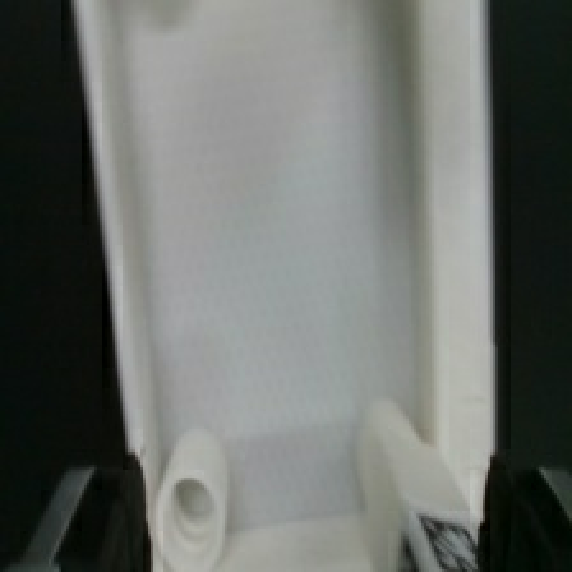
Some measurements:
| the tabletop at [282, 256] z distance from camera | 208 millimeters |
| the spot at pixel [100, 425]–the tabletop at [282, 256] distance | 110 millimeters |
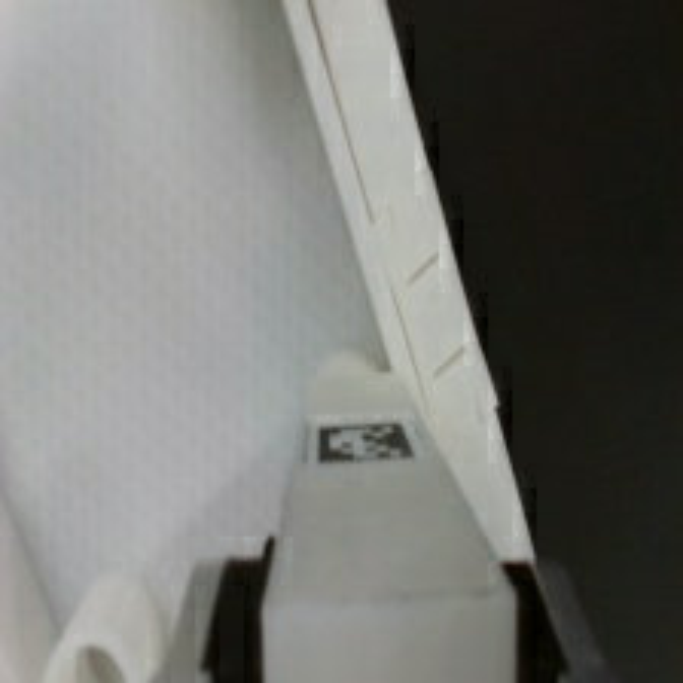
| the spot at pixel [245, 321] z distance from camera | 181 millimeters |
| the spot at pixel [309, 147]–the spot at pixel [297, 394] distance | 53 millimeters |
